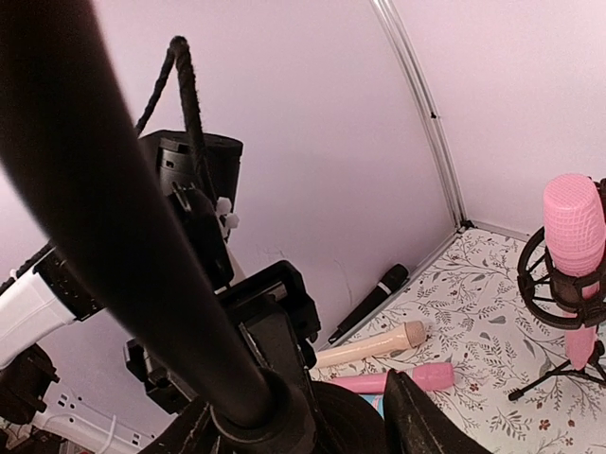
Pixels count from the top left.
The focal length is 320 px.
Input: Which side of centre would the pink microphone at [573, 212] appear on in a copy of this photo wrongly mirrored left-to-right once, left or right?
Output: left
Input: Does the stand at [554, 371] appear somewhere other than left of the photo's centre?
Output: yes
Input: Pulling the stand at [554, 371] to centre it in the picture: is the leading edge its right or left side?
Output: left
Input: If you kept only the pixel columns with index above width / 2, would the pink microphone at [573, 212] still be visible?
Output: yes
